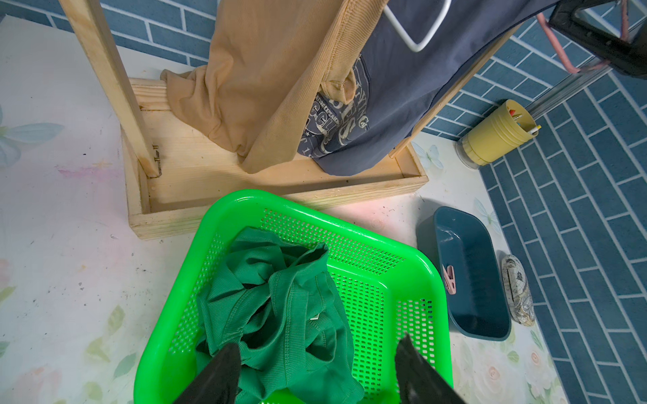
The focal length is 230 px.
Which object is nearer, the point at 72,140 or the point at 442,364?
the point at 442,364

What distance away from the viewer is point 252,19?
296mm

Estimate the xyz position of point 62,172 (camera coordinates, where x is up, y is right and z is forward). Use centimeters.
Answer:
(6.1, -36.4, 32.6)

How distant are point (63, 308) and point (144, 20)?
46.0 centimetres

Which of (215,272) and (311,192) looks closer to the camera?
(215,272)

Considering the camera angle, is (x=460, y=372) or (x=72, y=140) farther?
(x=460, y=372)

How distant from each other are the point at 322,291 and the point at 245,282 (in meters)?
0.12

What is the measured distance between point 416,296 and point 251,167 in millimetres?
350

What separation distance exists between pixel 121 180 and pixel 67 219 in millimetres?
78

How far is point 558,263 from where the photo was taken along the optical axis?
591mm

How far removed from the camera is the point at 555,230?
0.60m

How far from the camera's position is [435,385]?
0.222ft

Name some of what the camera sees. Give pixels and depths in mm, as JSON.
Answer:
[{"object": "basket", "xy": [385, 251], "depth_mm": 367}]

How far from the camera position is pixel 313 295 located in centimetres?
32.4

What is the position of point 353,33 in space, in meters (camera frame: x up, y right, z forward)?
(0.139, 0.030, 0.184)

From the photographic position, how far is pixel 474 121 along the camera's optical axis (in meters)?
0.68

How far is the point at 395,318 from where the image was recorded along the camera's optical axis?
0.41 m

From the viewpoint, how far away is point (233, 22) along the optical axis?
32.0 cm
